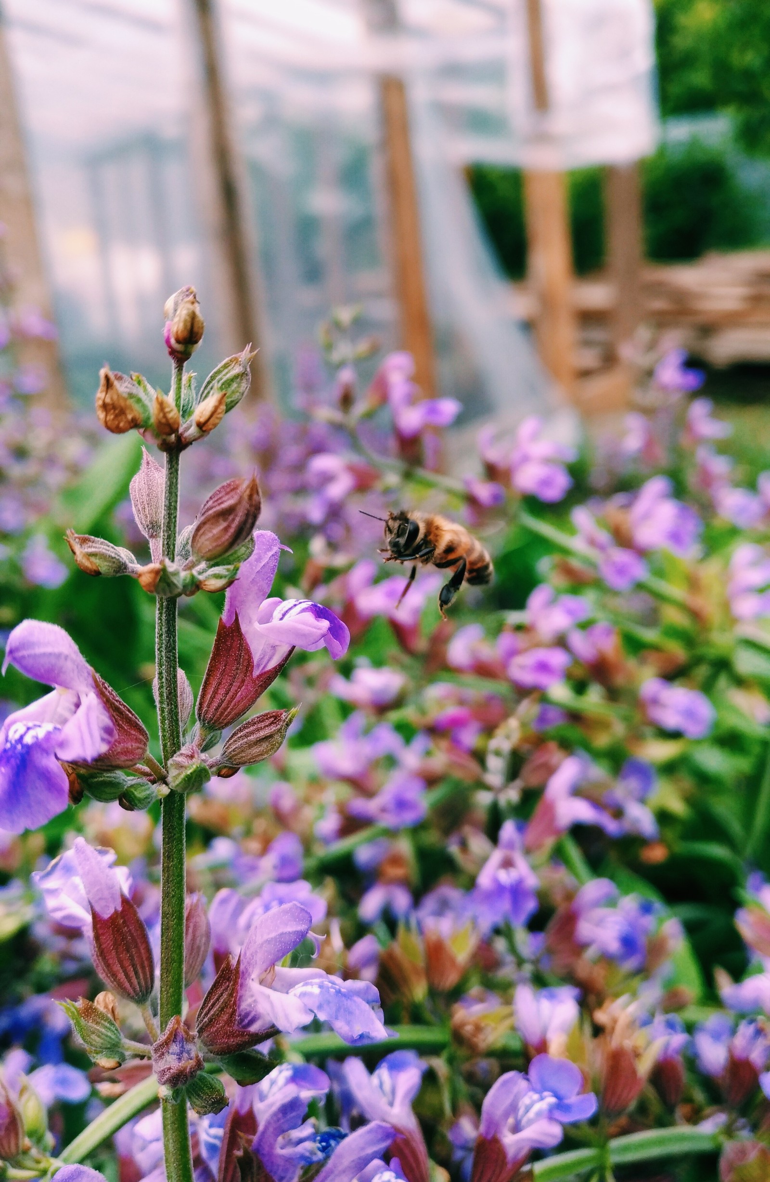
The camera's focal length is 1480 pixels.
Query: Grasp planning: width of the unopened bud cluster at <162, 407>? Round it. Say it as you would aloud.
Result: two centimetres
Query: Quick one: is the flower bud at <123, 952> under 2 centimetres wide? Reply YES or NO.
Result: YES
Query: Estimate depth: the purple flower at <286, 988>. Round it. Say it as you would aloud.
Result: eighteen centimetres
